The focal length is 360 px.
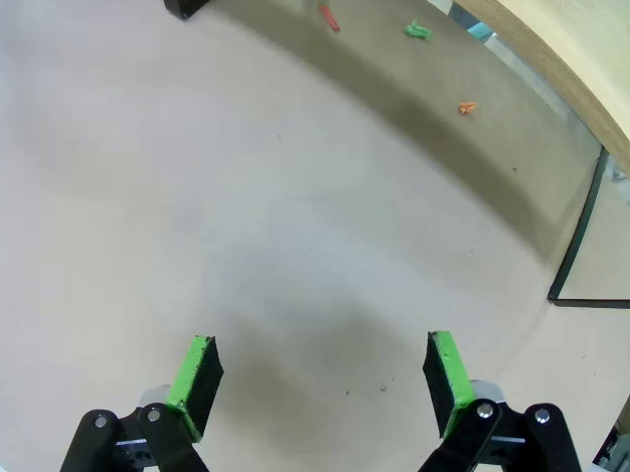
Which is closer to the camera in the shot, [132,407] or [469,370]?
[132,407]

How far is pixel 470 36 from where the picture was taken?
29.0cm

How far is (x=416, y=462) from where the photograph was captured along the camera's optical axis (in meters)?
0.245

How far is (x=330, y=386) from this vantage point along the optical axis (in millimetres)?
243

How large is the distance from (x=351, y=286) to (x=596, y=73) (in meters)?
0.200

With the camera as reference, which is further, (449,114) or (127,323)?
(449,114)

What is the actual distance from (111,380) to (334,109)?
0.865 feet

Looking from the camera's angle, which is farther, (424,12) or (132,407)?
(424,12)

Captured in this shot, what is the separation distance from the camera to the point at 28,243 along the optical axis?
22.3 cm

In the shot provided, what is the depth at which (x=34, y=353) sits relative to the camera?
0.706ft

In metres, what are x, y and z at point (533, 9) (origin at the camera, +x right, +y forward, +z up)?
(0.090, 0.109, 0.094)

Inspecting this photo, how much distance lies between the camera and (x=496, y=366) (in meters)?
0.261

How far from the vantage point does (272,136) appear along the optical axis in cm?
25.5

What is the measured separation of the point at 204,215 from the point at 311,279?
8.6 centimetres

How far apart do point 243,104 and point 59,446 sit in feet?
1.039

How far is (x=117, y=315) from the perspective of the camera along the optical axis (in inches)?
9.00

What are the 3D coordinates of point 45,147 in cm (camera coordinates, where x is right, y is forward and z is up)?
(-21.8, 23.2, 7.3)

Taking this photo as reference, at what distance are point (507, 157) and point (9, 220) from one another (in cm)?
42.5

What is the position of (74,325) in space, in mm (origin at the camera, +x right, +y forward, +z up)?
(-178, 223, -66)

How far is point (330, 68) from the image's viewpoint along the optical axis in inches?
10.49

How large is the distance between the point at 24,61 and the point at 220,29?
0.198m
